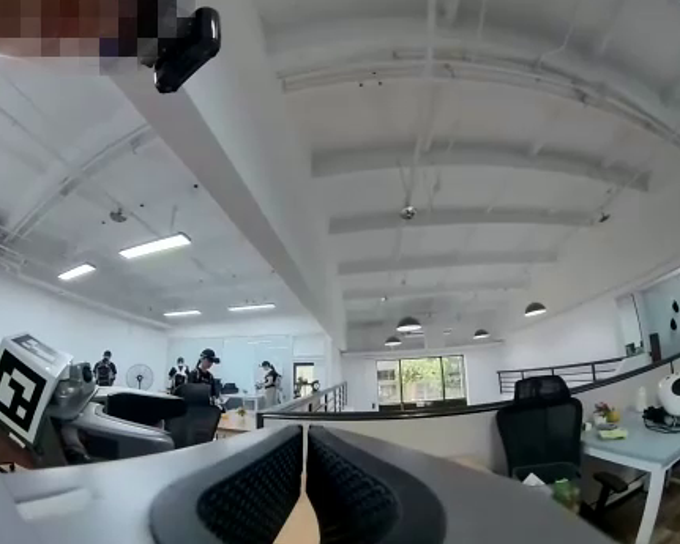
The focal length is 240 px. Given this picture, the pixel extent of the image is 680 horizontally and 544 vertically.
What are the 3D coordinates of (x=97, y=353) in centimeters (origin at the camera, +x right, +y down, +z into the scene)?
(-601.9, 179.7, 390.8)

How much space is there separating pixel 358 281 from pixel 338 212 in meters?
2.536

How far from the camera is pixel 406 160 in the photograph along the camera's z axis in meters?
2.837

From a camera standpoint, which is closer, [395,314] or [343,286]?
[343,286]

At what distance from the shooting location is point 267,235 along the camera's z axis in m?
1.595

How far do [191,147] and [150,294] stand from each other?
705.6 centimetres

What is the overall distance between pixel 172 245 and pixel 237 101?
88.53 inches

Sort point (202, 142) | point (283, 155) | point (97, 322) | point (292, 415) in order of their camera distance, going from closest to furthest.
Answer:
point (202, 142) → point (292, 415) → point (283, 155) → point (97, 322)

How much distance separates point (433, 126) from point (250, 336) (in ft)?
20.199

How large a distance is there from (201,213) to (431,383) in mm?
7542

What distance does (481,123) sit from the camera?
2457 millimetres

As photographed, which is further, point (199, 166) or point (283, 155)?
point (283, 155)

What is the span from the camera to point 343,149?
2.817 metres

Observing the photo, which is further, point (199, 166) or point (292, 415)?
point (292, 415)

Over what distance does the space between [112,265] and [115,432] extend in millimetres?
6796

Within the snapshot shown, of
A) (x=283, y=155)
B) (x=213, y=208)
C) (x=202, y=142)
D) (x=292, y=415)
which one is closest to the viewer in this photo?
(x=202, y=142)

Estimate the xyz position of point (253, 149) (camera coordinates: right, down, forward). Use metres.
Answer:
(-0.485, -0.736, 1.301)

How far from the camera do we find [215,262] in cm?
506.3

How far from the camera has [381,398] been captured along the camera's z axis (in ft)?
21.759

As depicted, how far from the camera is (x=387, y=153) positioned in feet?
9.389

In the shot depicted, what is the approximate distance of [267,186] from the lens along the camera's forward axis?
58.81 inches

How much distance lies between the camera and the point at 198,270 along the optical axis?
525.9 cm

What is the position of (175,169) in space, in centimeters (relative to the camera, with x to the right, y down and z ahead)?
(-205.5, -141.5, 262.2)
